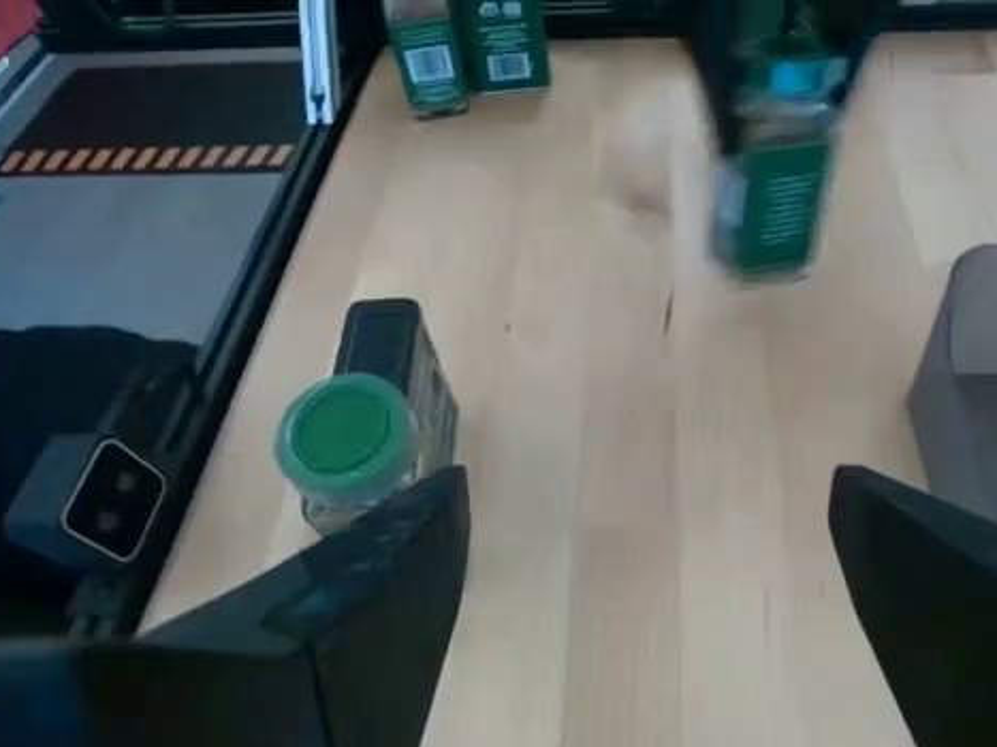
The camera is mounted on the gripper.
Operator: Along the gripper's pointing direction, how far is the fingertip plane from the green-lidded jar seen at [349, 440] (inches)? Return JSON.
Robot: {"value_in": 4.0}
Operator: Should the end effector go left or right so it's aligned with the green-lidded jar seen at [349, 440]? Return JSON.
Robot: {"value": "left"}
